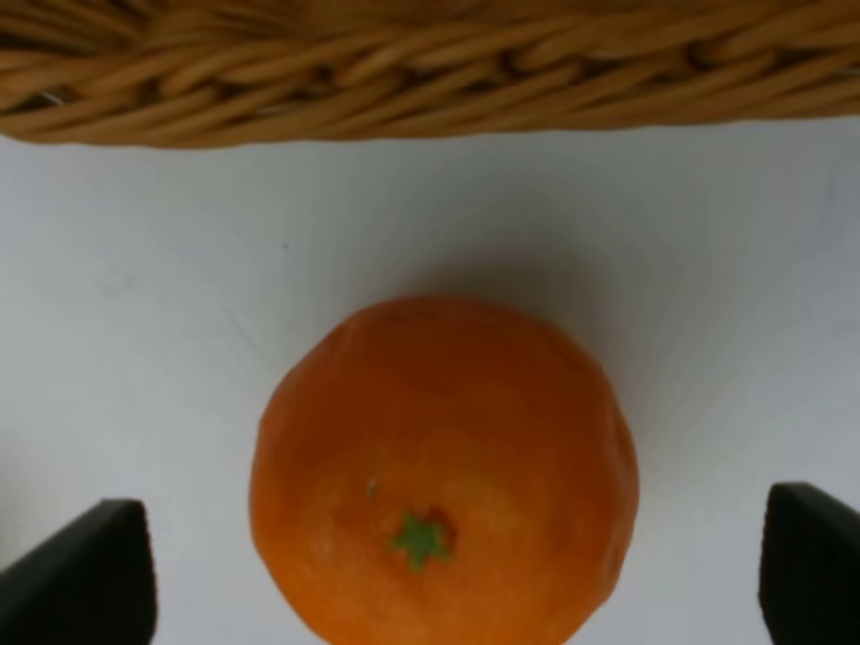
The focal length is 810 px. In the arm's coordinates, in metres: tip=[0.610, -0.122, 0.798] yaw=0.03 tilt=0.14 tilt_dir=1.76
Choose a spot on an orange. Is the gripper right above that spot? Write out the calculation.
Orange: at (442, 472)
Going straight down, the gripper lands at: (458, 486)
Error right in the image ≈ -0.003 m
Error up in the image ≈ 0.002 m
Image right, in the arm's axes = (cos(yaw), sin(yaw)) = (cos(0.03), sin(0.03)) = (1.000, 0.030)
Image up, in the arm's axes = (-sin(yaw), cos(yaw)) = (-0.030, 1.000)
Move = error right × image right + error up × image up = -0.003 × (1.000, 0.030) + 0.002 × (-0.030, 1.000) = (-0.003, 0.002) m
Target = tip + move = (0.610, -0.122) + (-0.003, 0.002) = (0.607, -0.120) m
Distance to move = √((-0.003)² + 0.002²) = 0.004 m
Lined up (within 0.02 m)? 0.004 < 0.02, so yes
